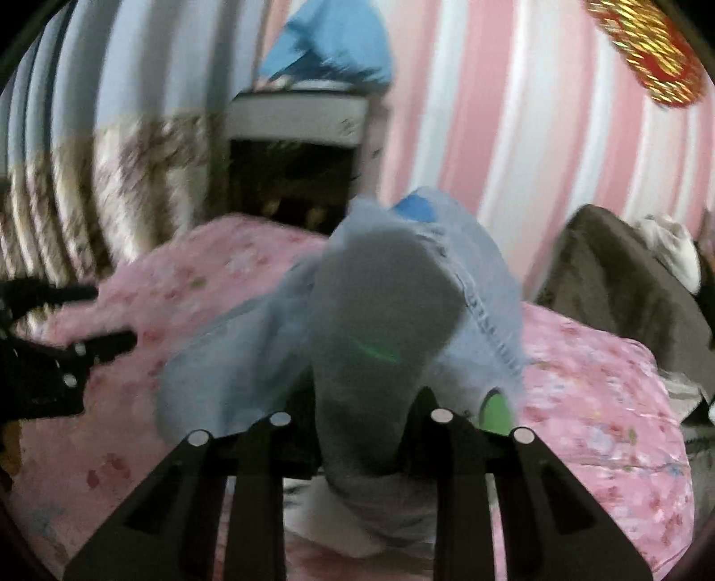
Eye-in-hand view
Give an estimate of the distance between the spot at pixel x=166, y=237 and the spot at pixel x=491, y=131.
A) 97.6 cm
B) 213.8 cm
A) 97.6 cm
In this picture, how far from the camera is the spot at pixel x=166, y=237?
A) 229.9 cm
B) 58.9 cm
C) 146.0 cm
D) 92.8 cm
B) 58.9 cm
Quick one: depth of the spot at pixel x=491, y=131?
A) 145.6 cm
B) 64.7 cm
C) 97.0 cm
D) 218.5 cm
B) 64.7 cm
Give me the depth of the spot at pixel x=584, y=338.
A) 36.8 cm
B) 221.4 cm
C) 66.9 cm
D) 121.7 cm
A) 36.8 cm
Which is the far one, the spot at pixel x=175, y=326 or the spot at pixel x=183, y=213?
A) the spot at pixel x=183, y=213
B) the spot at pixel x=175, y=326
A) the spot at pixel x=183, y=213
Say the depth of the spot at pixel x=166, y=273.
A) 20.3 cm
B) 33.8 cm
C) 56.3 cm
B) 33.8 cm
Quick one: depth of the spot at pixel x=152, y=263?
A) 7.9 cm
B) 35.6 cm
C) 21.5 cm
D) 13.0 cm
B) 35.6 cm
